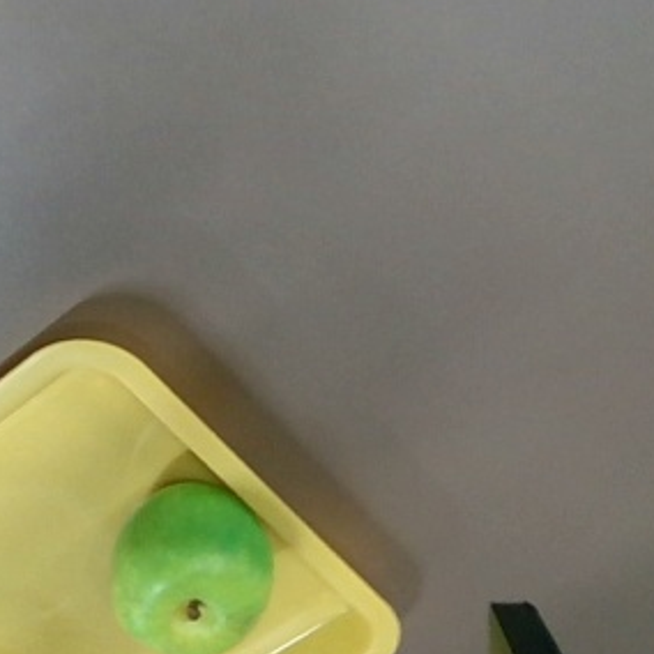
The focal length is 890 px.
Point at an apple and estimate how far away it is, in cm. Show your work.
Position in the image: (192, 558)
Edges: (130, 632), (251, 512)
Span in pixels = sqrt((251 - 130)^2 + (632 - 512)^2) = 170 px
Actual span ≈ 8.0 cm
Depth = focal length * actual span / span in pixels = 890 * 8.0 / 170 = 41.9 cm
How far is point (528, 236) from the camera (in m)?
0.413
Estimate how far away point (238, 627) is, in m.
0.429
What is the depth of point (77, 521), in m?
0.478
